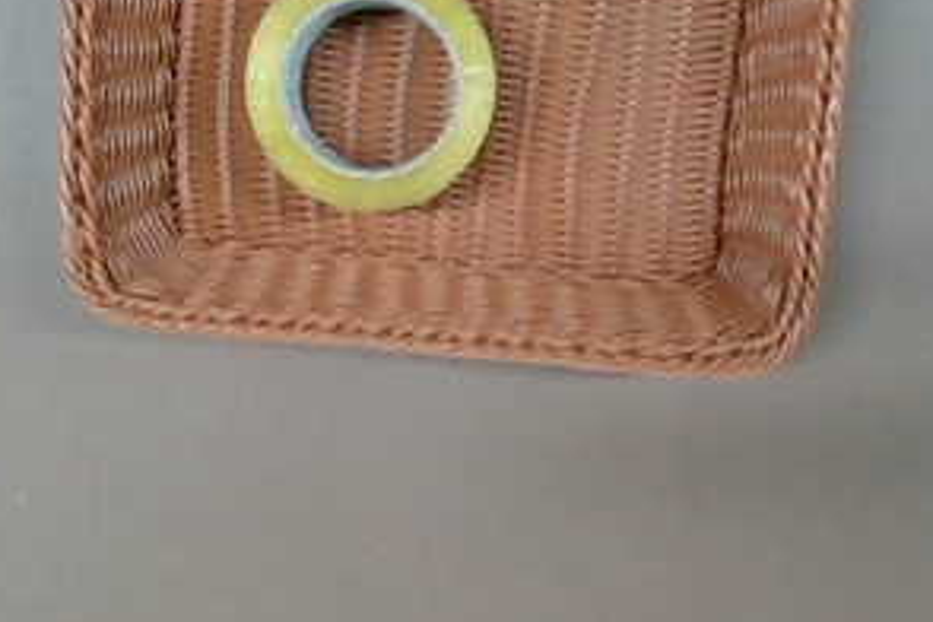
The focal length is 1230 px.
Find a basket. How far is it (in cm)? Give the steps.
Location: (131, 49)
Edge pixels: (65, 38), (843, 105)
Span in the image = √((843 − 65)² + (105 − 38)²) = 781 px
Actual span ≈ 34.9 cm
Depth = focal length × actual span / span in the image = 1230 × 34.9 / 781 = 55.0 cm
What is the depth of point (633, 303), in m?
0.606
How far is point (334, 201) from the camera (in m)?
0.573
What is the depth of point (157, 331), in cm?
62.9
